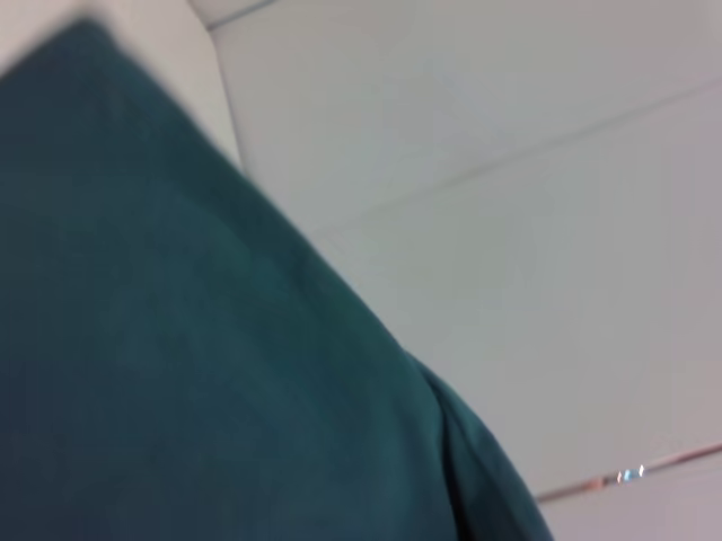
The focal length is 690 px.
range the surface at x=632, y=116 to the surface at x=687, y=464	362 millimeters
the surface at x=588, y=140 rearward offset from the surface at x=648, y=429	100 millimeters
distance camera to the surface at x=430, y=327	755 millimeters
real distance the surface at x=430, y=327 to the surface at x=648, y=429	235 millimeters
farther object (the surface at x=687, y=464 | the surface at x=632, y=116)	the surface at x=632, y=116
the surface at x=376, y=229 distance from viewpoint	813 millimeters
